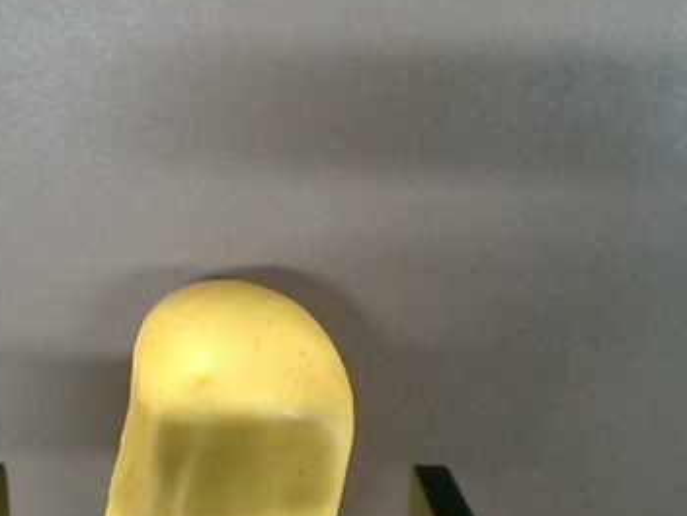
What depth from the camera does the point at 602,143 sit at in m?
0.20

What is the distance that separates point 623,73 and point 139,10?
0.12 metres

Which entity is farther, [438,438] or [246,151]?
[438,438]

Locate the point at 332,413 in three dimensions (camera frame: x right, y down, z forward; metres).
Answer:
(-0.003, 0.033, 0.163)

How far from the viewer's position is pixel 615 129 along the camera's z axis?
0.648 ft

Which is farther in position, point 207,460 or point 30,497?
point 30,497

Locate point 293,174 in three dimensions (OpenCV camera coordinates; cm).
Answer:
(-1.3, -2.1, 19.2)

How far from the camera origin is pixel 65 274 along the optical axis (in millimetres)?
193

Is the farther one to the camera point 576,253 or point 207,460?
point 576,253

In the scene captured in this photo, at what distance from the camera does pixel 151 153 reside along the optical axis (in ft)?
0.62

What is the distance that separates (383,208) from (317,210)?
1.7 cm

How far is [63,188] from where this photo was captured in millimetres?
188

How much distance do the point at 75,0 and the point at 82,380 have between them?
0.10 m

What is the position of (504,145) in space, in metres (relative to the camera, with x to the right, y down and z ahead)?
(0.040, -0.028, 0.196)

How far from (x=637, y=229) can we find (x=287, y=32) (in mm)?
103

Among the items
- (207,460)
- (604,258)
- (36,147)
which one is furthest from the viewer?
(604,258)

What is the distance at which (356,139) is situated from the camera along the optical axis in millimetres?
192

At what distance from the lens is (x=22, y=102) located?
0.18 m

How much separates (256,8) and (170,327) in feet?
0.27

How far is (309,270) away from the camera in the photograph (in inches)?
7.81

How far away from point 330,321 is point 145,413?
6.0 centimetres

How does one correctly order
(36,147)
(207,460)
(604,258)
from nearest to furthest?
1. (207,460)
2. (36,147)
3. (604,258)

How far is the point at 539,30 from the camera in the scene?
0.624 ft
